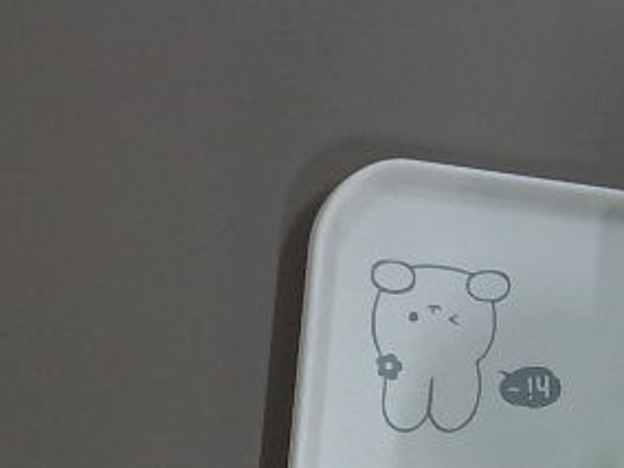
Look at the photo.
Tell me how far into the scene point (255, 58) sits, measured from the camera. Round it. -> 14 inches
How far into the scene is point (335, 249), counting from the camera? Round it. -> 15 inches
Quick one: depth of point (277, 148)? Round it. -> 14 inches
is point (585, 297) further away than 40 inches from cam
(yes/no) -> no
